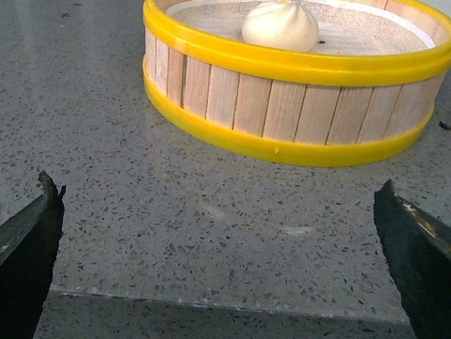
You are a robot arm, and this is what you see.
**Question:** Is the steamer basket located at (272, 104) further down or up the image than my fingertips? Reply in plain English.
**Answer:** In the image, the steamer basket located at (272, 104) appears further up.

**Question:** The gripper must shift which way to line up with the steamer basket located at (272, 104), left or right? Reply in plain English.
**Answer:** With the gripper as reference, the steamer basket located at (272, 104) sits to the right.

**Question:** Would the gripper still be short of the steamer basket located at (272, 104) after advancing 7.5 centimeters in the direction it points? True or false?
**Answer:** True.

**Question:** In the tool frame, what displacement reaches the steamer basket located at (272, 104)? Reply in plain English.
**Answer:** Measured from the fingertips in the gripper's own frame, the steamer basket located at (272, 104) lies 4.0 centimeters to the right, 2.3 centimeters down and 10.3 centimeters forward.

